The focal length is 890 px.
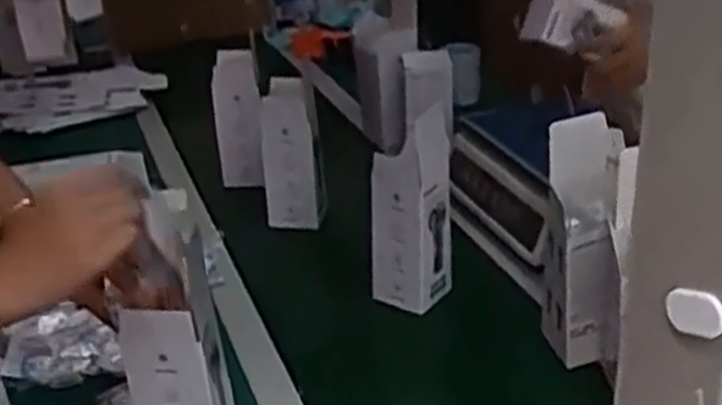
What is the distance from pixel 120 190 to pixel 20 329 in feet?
1.289

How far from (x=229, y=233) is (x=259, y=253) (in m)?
0.076

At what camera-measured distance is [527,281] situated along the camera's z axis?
1.032 metres

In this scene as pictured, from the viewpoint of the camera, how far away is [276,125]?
3.868ft

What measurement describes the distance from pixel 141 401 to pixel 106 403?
144 millimetres

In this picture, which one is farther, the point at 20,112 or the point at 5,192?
the point at 20,112

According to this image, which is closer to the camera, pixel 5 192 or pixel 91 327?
pixel 5 192

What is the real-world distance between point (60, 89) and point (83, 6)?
1.993 feet

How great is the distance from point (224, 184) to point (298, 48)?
772 millimetres

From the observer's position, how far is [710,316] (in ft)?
0.620

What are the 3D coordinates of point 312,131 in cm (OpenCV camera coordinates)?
(-6.3, -9.2, 116.0)

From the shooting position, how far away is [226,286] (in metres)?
1.086

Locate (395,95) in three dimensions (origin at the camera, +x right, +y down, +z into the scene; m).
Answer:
(0.053, -0.163, 1.375)

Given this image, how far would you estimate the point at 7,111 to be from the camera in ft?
5.219

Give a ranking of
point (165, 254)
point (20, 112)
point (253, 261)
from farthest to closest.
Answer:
point (20, 112) → point (253, 261) → point (165, 254)

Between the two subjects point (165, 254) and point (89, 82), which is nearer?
point (165, 254)

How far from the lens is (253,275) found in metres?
1.322

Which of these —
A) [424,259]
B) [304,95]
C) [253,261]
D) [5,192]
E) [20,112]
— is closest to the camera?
[5,192]

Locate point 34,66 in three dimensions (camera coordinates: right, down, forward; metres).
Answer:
(-0.601, -0.250, 1.687)

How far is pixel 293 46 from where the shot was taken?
206.7cm

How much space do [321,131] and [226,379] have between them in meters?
0.426

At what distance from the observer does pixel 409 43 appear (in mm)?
1343

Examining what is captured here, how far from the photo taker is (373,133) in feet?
4.839
